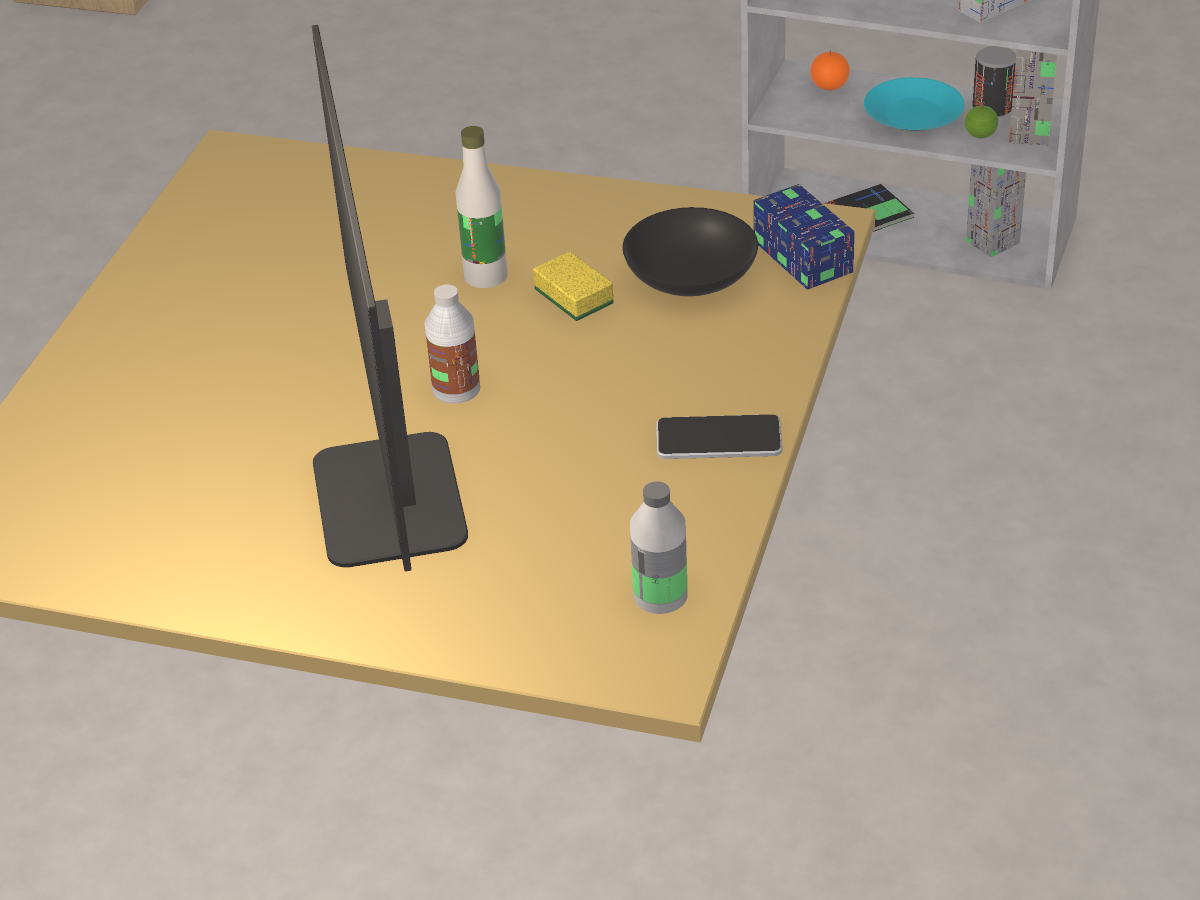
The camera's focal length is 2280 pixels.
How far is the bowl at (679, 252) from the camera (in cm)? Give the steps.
Actual size ≈ 18.1 cm
Opposite edges: (623, 252), (756, 252)
Apparent size = 756 − 623 = 133 px
Depth = focal length × actual size / apparent size = 2280 × 18.1 / 133 = 310.3 cm
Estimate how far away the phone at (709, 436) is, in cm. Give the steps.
Actual size ≈ 15.4 cm
Opposite edges: (657, 438), (780, 434)
Apparent size = √((780 − 657)² + (438 − 434)²) = 123 px
Depth = focal length × actual size / apparent size = 2280 × 15.4 / 123 = 285.5 cm
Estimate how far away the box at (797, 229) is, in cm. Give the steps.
Actual size ≈ 16.0 cm
Opposite edges: (761, 197), (846, 274)
Apparent size = √((846 − 761)² + (274 − 197)²) = 115 px
Depth = focal length × actual size / apparent size = 2280 × 16.0 / 115 = 317.2 cm
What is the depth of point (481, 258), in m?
3.09
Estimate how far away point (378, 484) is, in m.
2.80
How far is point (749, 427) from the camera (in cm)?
285.6
